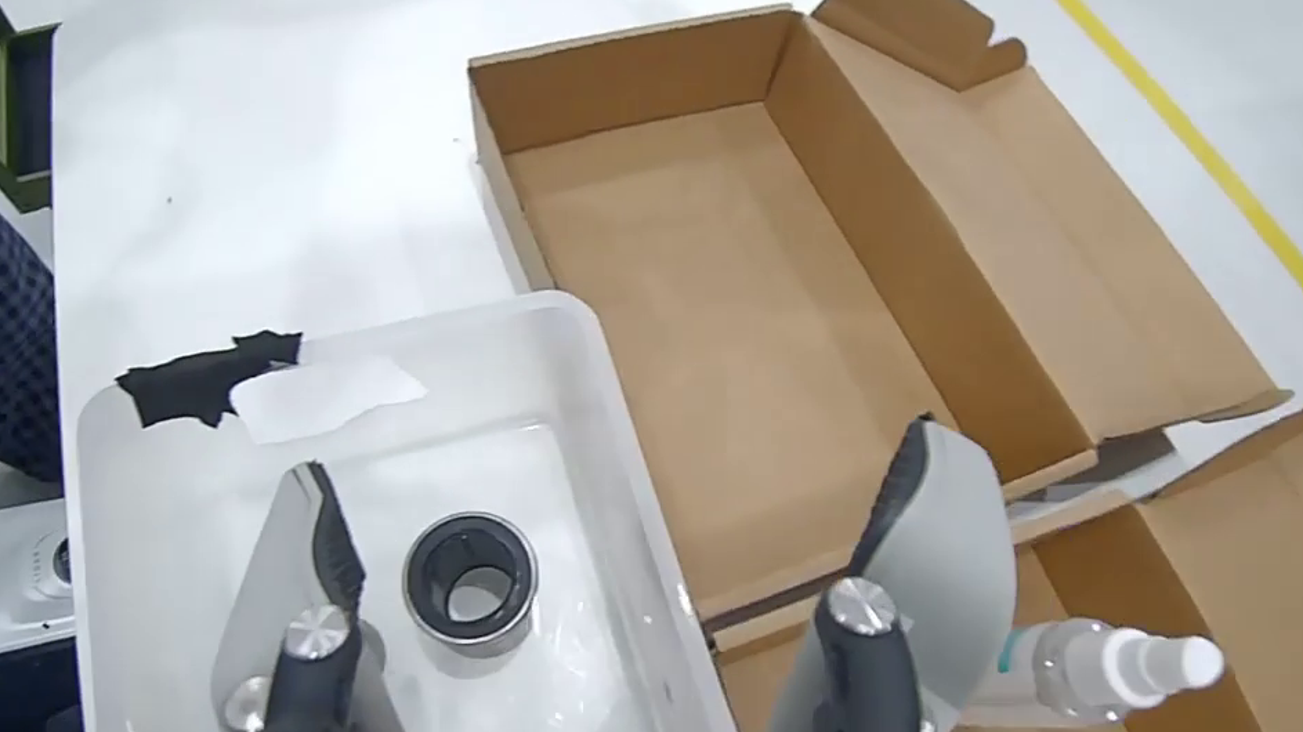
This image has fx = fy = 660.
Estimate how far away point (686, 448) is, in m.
0.36
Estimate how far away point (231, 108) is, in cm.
42.4
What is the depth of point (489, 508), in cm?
33.6
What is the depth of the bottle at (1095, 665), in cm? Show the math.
True size ≈ 3.7 cm
Endpoints: (1095, 620), (1095, 724)
Size in pixels = 724 - 620 = 104 px
Depth = focal length × true size / size in pixels = 660 × 3.7 / 104 = 23.5 cm
